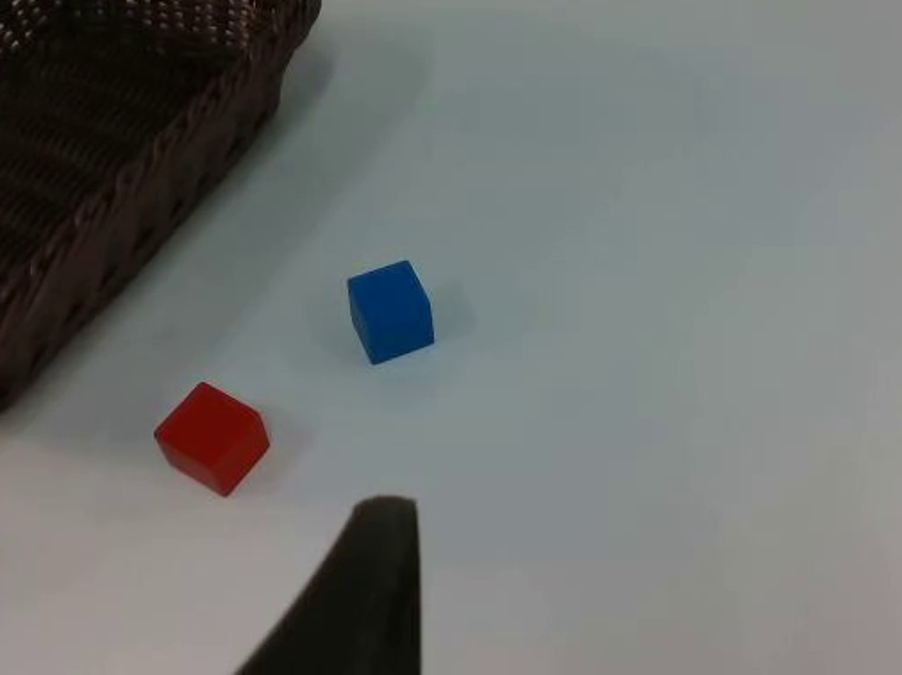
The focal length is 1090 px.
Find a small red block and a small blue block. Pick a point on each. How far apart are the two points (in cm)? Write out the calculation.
Small red block: pixel (213, 438), depth ≈ 42.2 cm
Small blue block: pixel (388, 313), depth ≈ 45.5 cm
Difference across the image ≈ 8.0 cm
Depth difference = 45.5 - 42.2 = 3.3 cm
Total distance = √(difference across the image² + depth difference²) = √(8.0² + 3.3²) = 8.7 cm
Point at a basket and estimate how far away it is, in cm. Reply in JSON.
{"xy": [65, 120], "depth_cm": 56.0}
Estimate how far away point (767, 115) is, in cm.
56.9
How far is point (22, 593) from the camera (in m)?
0.412
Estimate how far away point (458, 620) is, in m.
0.400
